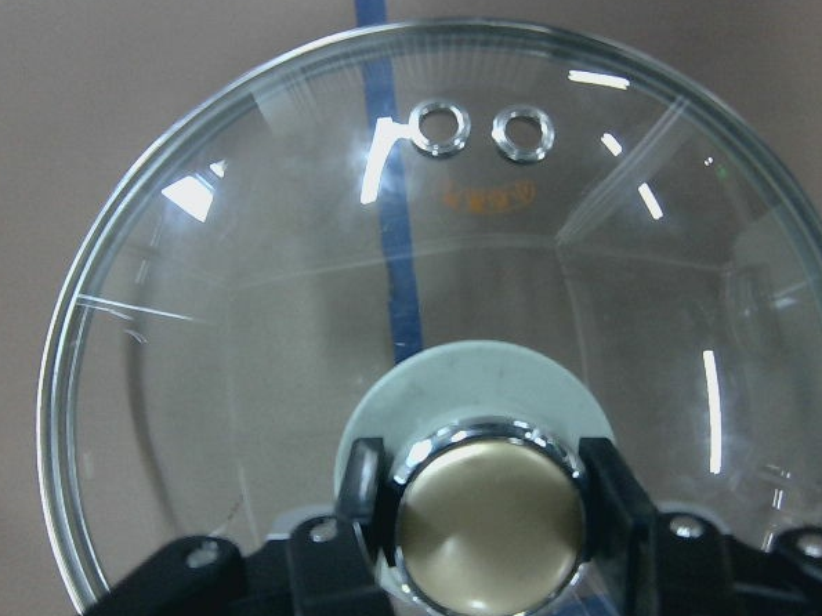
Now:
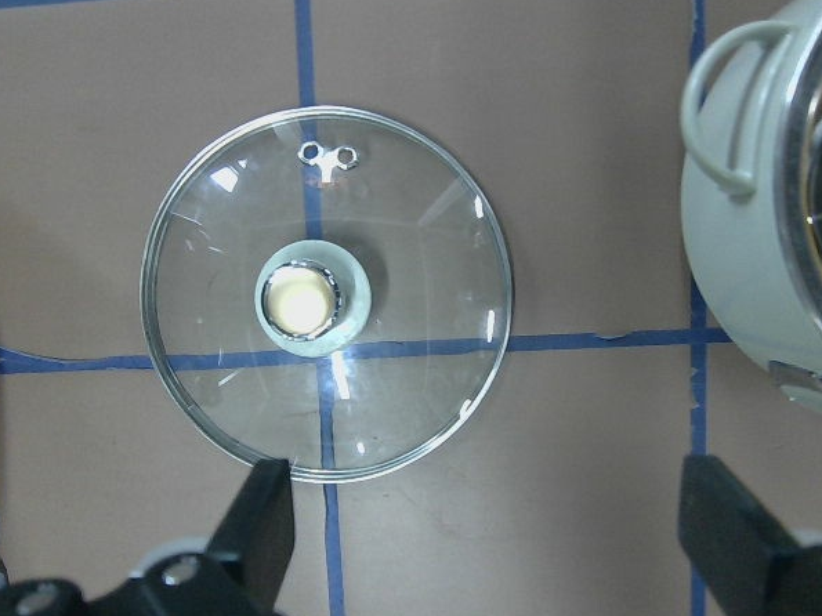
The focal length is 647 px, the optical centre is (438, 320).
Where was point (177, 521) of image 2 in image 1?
out of view
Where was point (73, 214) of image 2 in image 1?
out of view
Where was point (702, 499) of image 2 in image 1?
on the gripper
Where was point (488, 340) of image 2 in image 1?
hidden
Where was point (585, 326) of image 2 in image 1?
out of view
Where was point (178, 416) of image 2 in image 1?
out of view
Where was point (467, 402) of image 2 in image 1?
out of view
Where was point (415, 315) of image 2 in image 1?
hidden
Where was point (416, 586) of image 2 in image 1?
out of view
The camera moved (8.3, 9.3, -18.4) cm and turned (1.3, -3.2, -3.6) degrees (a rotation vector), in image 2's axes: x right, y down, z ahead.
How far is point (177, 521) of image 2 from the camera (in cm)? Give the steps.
Match in image 1: out of view, so can't triangulate
Depth by eye ≈ 43.2 cm
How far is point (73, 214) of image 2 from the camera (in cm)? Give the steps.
Match in image 1: out of view, so can't triangulate
Depth by eye ≈ 41.7 cm
